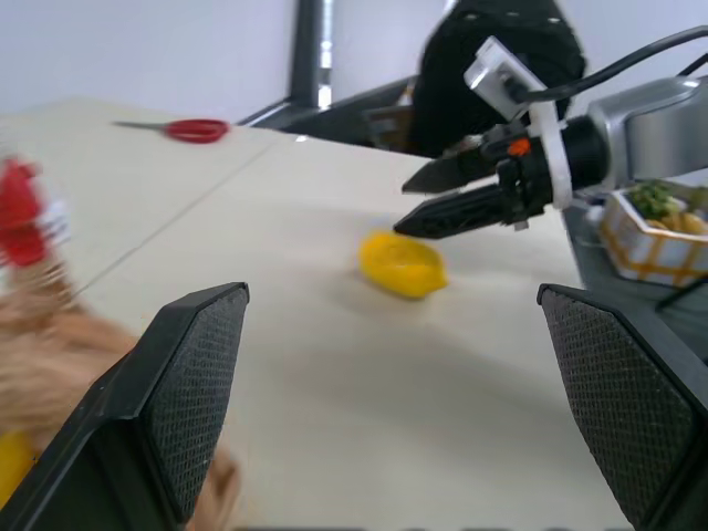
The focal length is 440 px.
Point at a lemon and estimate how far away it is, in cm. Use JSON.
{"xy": [403, 267], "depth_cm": 33.9}
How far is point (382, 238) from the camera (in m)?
0.355
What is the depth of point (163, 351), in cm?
6.6
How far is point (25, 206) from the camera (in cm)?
13.3
